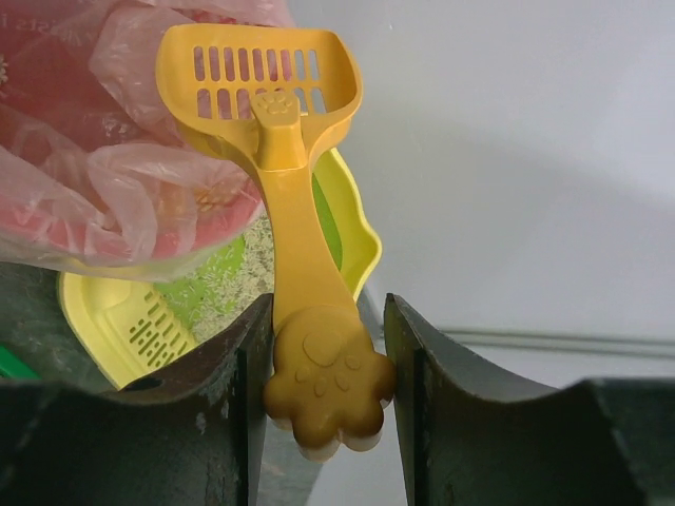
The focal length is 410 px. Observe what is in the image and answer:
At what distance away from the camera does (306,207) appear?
0.513ft

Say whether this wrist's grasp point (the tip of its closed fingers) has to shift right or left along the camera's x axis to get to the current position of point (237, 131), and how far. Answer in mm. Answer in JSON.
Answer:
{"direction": "left", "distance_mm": 40}

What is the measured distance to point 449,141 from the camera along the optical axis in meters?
0.608

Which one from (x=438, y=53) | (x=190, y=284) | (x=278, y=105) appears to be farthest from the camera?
(x=438, y=53)

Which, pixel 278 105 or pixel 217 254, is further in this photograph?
pixel 217 254

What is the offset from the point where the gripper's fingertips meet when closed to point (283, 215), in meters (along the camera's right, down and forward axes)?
(-0.017, -0.032, 0.004)

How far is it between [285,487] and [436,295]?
43.8 centimetres

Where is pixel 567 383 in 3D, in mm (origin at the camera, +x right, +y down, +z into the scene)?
(395, 220, 694)

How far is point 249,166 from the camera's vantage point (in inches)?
6.67

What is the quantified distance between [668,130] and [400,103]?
0.333m

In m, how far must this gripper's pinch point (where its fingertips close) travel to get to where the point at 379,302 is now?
0.759

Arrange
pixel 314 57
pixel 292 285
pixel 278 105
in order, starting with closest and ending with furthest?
pixel 292 285, pixel 278 105, pixel 314 57

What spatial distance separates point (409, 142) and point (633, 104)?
0.929 ft

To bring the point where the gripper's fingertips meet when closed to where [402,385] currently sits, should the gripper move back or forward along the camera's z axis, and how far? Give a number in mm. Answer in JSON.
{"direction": "back", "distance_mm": 34}

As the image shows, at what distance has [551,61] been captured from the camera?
1.619 feet

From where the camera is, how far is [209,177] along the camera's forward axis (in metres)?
0.250

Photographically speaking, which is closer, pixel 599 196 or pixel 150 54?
pixel 150 54

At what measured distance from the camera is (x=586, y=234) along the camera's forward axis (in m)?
0.618

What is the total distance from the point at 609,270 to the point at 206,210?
644 mm

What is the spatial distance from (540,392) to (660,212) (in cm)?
64.8

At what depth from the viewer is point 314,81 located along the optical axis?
24.8 centimetres

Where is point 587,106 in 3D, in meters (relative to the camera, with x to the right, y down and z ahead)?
(0.315, -0.183, 0.509)

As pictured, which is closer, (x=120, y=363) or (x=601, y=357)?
(x=120, y=363)

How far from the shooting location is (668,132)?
49.5 cm

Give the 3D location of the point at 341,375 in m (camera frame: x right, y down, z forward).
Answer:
(0.002, 0.034, 0.115)

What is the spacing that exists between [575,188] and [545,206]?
0.155 feet

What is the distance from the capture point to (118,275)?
0.246m
